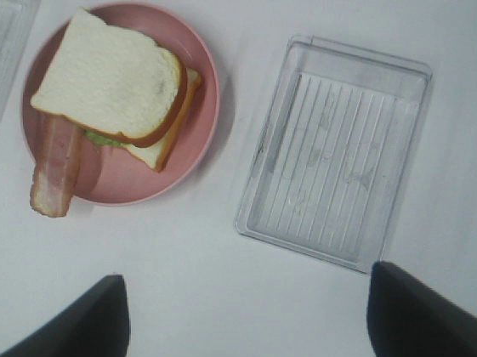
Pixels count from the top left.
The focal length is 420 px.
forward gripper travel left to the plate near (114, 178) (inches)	12.4
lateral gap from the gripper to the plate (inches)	left by 4.8
